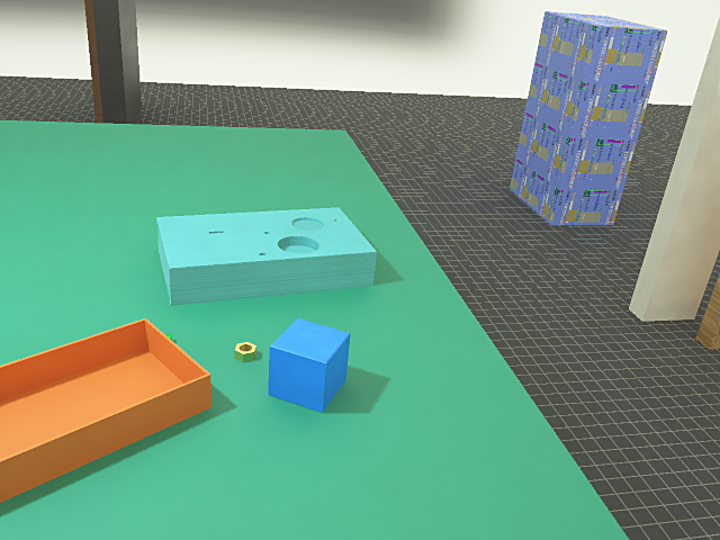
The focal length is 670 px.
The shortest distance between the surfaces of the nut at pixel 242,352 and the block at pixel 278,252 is 8.8 cm.
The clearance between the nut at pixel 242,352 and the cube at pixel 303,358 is 3.3 cm.
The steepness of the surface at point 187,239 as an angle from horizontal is 0°.
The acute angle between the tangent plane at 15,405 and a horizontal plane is 0°.
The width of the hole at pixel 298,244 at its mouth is 4.3 cm.
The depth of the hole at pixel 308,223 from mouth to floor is 0.3 cm.
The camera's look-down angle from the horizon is 27°.
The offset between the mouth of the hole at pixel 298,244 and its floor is 1.1 cm.
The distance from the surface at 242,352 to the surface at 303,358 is 8.2 cm.
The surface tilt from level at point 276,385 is 90°.
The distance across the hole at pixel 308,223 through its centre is 3.6 cm.
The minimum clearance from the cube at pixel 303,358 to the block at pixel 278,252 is 11.7 cm.
